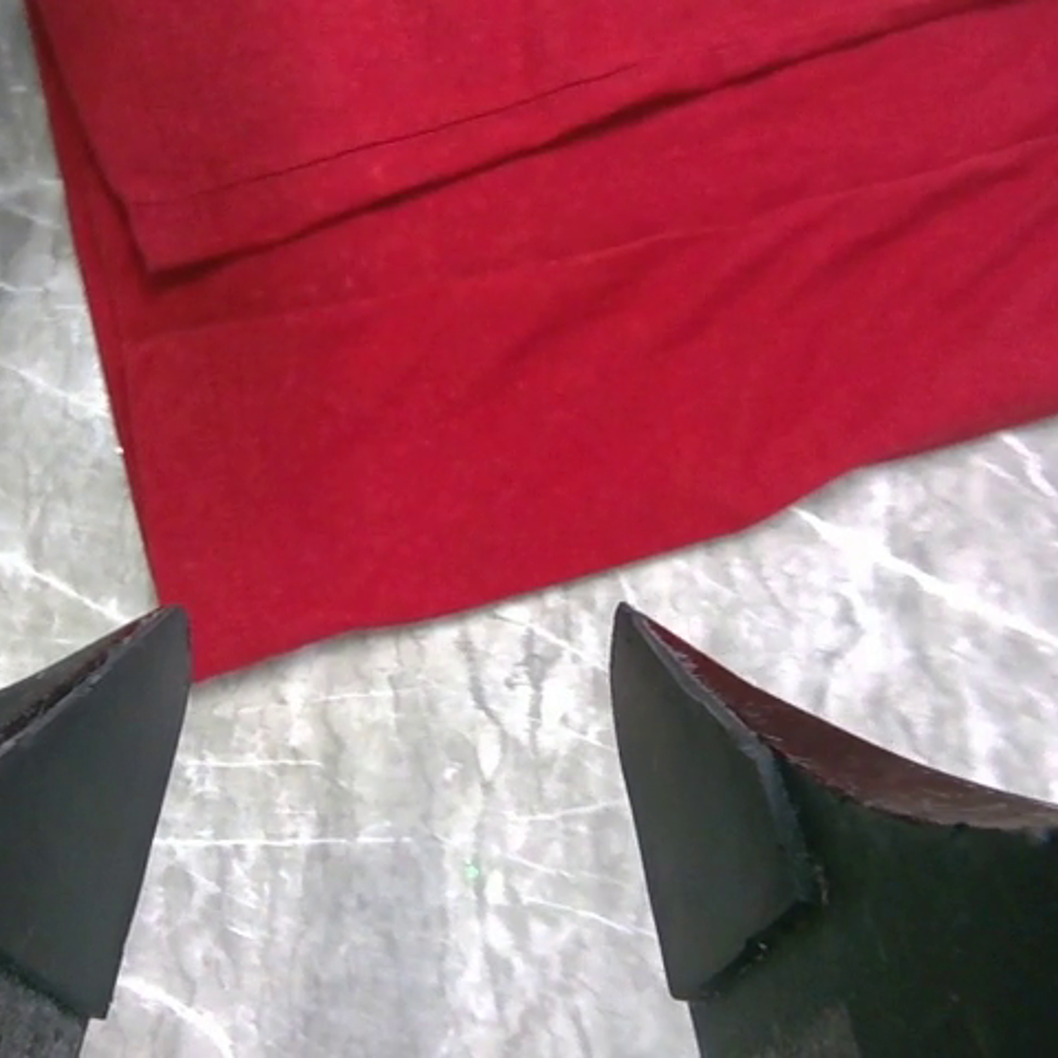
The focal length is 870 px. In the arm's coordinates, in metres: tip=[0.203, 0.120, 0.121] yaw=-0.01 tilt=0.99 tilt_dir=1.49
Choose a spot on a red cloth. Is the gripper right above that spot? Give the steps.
Red cloth: pixel (488, 298)
Going straight down, the gripper lands at: (369, 629)
Offset right in the image ≈ 0.036 m
Offset up in the image ≈ 0.103 m
Image right, in the arm's axes = (cos(yaw), sin(yaw)) = (cos(-0.01), sin(-0.01)) = (1.000, -0.010)
Image up, in the arm's axes = (-sin(yaw), cos(yaw)) = (0.010, 1.000)
Move = offset right × image right + offset up × image up = 0.036 × (1.000, -0.010) + 0.103 × (0.010, 1.000) = (0.037, 0.103) m
Target = tip + move = (0.203, 0.120) + (0.037, 0.103) = (0.240, 0.223) m
Distance to move = √(0.037² + 0.103²) = 0.109 m
Lined up (within 0.02 m)? 0.109 ≥ 0.02, so no
